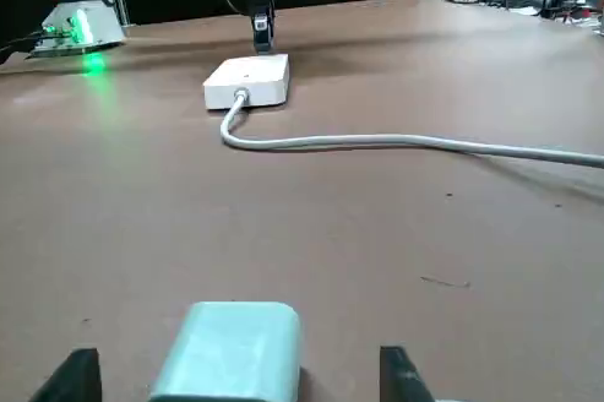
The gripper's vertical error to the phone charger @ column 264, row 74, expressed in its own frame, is 13cm up.
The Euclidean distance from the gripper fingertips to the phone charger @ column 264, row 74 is 41cm.
